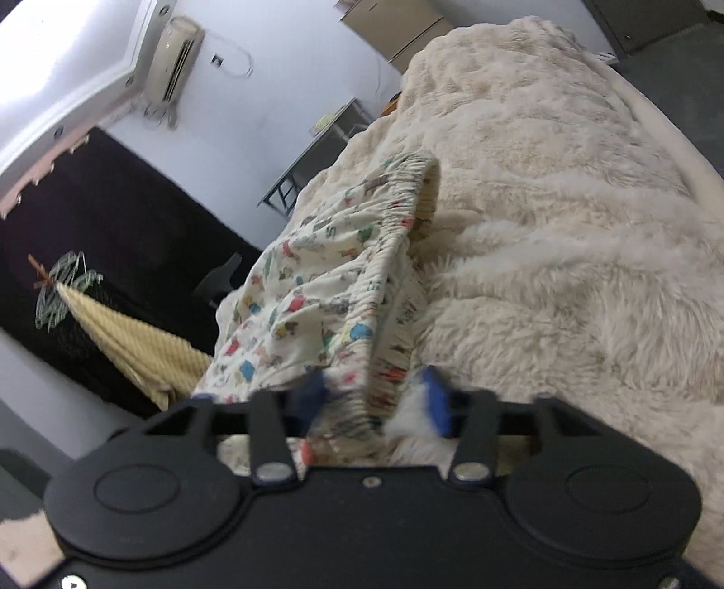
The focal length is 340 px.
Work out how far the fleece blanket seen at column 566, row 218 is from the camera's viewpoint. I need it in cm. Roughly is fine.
19 cm.

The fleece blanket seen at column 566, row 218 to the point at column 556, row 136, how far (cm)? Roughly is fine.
12 cm.

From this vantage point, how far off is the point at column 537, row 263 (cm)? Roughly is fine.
16 cm.

